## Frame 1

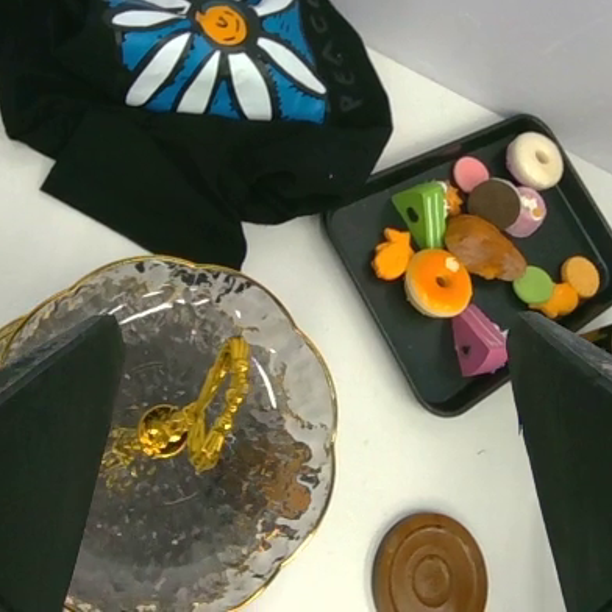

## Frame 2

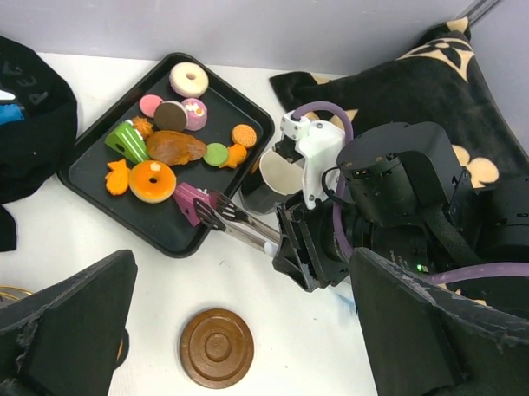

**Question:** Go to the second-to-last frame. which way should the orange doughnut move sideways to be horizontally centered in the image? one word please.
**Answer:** left

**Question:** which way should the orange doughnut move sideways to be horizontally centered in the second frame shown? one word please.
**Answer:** right

